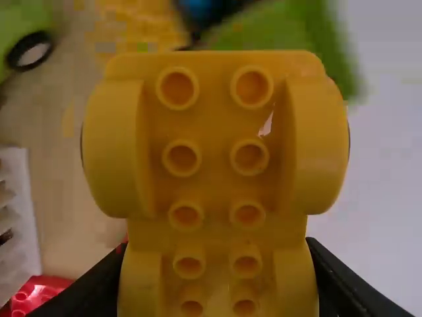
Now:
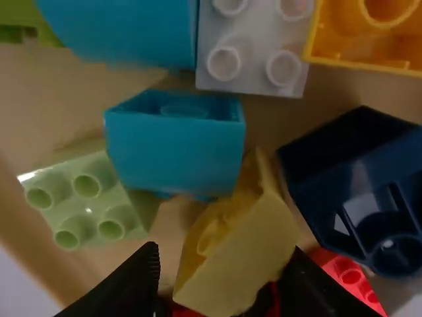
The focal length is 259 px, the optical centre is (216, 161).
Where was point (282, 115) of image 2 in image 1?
out of view
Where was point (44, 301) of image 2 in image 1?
out of view
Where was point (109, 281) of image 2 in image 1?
on the gripper
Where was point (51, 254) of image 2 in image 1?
out of view
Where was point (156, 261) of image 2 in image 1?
on the gripper
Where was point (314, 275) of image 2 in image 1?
on the gripper
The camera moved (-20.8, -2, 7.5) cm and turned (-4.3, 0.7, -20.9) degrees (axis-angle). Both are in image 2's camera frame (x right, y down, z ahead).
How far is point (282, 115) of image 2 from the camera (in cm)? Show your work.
Match in image 1: out of view, so can't triangulate
Depth: about 8.9 cm
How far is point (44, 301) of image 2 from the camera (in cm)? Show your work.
Match in image 1: out of view, so can't triangulate
Depth: about 13.4 cm
